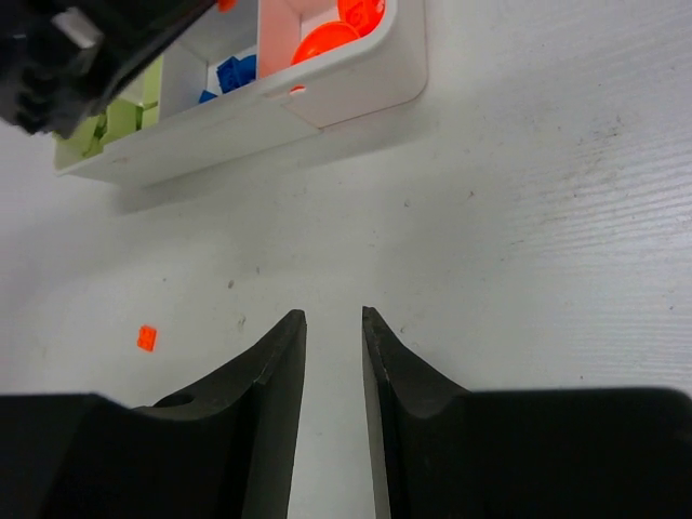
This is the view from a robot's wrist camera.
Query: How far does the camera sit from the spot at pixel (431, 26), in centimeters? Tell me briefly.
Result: The depth of the spot at pixel (431, 26) is 22.3 cm.
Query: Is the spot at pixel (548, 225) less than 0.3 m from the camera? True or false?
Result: true
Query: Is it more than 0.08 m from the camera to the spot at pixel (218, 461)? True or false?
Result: false
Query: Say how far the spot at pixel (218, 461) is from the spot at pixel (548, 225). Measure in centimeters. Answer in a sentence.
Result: The spot at pixel (218, 461) and the spot at pixel (548, 225) sit about 16.8 cm from each other.
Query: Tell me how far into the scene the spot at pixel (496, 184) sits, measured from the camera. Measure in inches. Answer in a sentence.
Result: In this image, the depth of the spot at pixel (496, 184) is roughly 7.7 in.
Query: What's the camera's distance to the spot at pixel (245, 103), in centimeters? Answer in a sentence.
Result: From the viewpoint of this photo, the spot at pixel (245, 103) is 20.6 cm away.
